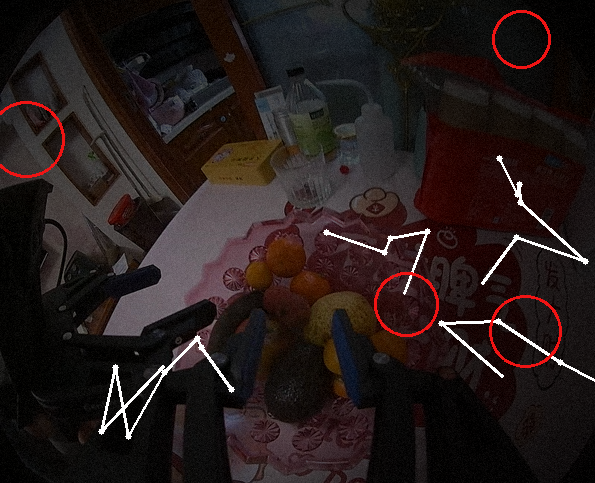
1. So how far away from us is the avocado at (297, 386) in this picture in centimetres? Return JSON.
{"estimate_cm": 16.5}
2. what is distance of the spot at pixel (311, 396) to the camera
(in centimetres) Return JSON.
{"estimate_cm": 16.4}
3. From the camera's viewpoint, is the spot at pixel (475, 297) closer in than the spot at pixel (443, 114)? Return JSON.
{"estimate": false}
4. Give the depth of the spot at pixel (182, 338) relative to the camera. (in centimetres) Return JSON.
{"estimate_cm": 11.2}
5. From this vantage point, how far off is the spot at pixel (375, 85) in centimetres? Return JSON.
{"estimate_cm": 32.9}
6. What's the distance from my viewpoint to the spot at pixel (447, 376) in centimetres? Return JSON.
{"estimate_cm": 6.2}
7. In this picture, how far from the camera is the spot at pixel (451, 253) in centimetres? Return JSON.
{"estimate_cm": 25.6}
